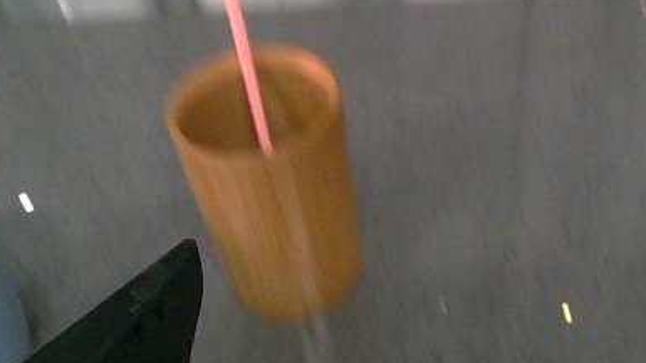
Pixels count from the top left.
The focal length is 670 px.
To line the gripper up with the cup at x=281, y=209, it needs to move 6.7 cm to the left.
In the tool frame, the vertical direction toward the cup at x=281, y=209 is down.
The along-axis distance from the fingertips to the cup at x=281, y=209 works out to 16.3 cm.
